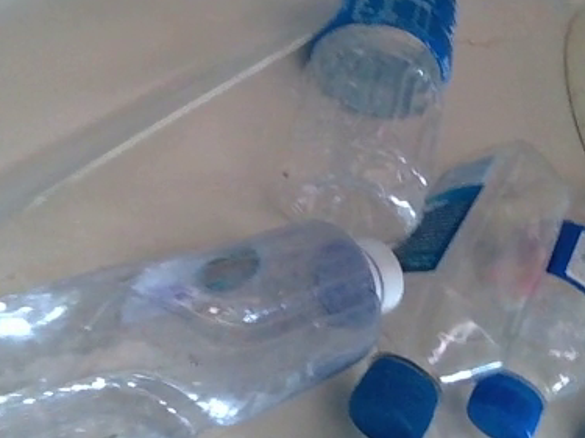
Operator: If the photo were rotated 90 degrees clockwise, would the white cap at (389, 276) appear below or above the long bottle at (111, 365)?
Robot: Below.
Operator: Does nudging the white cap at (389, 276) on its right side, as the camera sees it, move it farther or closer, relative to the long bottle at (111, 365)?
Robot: Closer.
